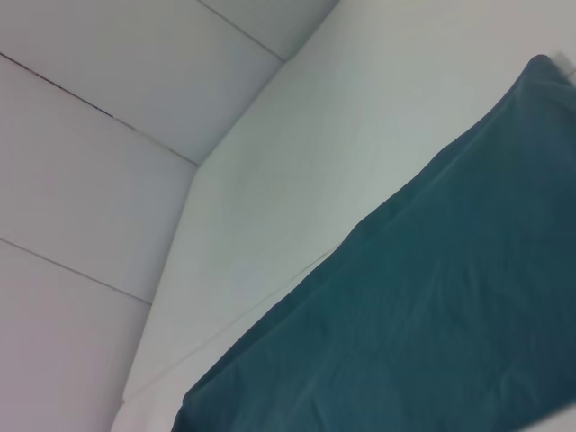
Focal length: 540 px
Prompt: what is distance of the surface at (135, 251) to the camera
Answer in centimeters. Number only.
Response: 115.9

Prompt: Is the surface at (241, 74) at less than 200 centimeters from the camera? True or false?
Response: true

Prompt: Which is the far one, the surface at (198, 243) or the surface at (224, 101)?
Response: surface at (224, 101)

